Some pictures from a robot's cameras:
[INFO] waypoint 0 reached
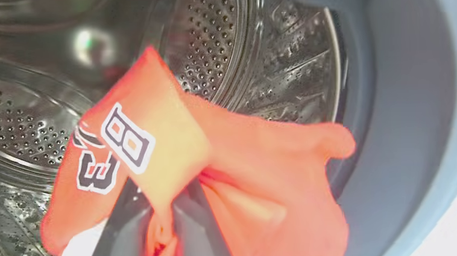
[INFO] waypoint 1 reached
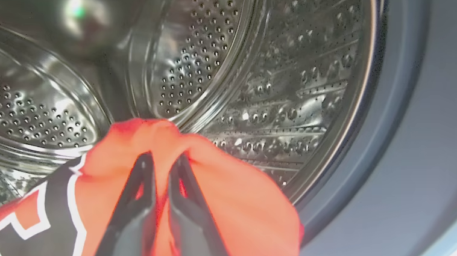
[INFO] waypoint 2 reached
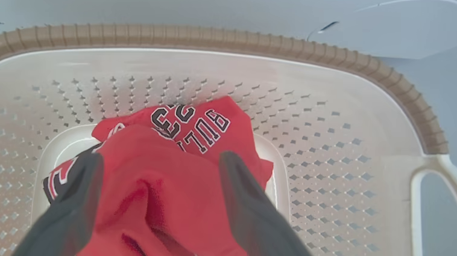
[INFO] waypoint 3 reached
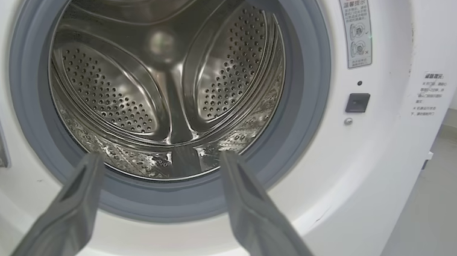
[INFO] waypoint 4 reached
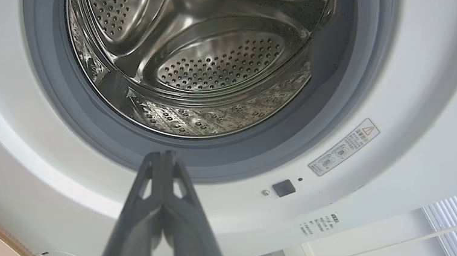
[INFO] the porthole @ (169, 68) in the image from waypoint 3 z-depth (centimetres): 68.8
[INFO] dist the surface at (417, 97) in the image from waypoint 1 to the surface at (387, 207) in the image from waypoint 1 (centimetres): 7.4
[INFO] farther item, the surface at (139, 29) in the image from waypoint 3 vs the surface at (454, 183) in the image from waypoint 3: surface at (454, 183) in the image from waypoint 3
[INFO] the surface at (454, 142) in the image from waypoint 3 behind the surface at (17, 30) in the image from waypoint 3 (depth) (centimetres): 122.6
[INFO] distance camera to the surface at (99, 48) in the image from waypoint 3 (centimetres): 63.4
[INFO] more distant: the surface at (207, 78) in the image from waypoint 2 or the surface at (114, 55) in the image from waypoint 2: surface at (207, 78) in the image from waypoint 2
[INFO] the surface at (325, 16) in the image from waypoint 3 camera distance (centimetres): 32.1
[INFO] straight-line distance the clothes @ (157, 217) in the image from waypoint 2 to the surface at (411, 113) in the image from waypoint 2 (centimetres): 17.7
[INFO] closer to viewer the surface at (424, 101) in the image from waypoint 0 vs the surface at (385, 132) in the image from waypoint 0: surface at (424, 101) in the image from waypoint 0
